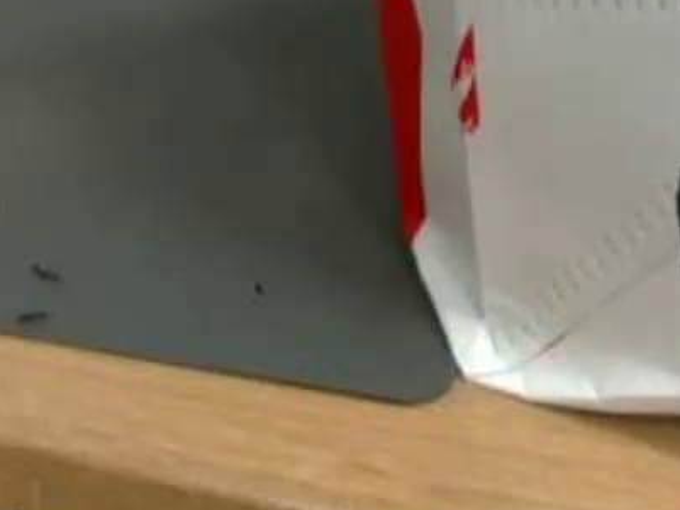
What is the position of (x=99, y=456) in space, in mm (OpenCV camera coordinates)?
(-76, 47, 256)

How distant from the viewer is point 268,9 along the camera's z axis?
0.52 meters

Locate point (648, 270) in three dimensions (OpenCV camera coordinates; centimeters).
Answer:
(9.2, 0.3, 25.5)

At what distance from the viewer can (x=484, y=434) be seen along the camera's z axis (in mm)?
268

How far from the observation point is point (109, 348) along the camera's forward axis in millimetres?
282

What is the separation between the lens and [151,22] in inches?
19.68

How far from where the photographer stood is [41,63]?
44.7cm

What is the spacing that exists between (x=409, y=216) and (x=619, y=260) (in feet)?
0.25

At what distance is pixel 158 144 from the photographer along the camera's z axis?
385mm

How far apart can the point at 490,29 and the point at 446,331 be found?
79 mm

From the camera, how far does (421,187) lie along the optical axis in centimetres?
29.1

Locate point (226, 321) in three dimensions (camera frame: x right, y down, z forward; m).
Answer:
(-0.041, 0.017, 0.294)

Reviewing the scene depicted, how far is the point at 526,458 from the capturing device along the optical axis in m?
0.26

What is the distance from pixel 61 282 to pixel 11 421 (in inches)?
2.16

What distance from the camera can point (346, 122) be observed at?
406 mm

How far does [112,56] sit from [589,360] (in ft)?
0.99

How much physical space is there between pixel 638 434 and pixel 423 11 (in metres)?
0.12

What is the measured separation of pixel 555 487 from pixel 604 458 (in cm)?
1.9
